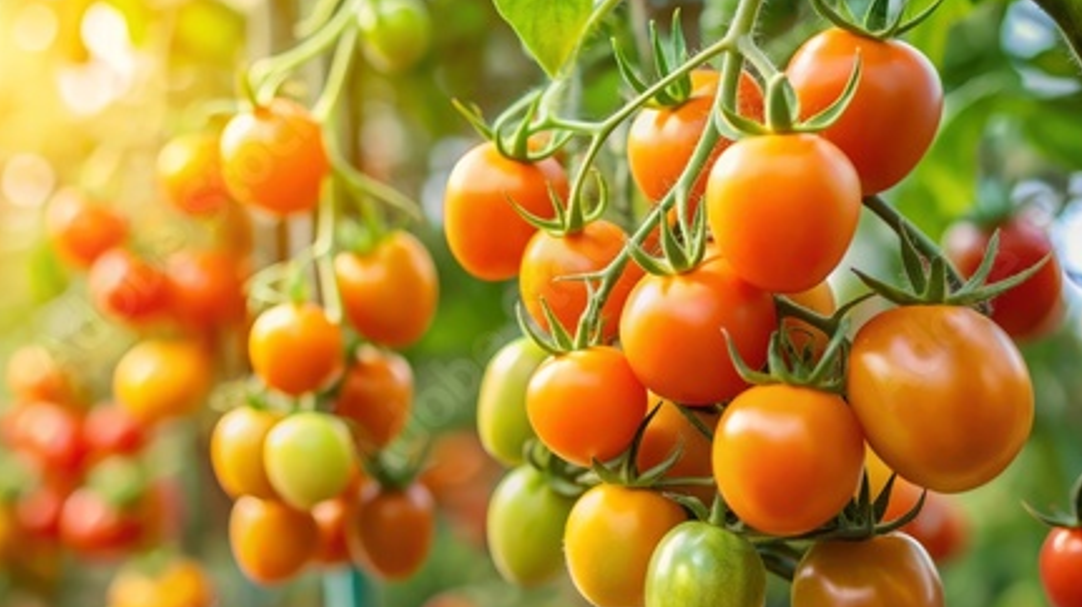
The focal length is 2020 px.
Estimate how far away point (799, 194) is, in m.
0.384
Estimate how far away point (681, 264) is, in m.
0.409
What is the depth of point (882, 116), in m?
0.407
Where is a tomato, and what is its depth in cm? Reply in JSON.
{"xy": [940, 395], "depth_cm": 38.3}
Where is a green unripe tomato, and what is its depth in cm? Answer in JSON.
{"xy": [704, 595], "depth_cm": 40.4}
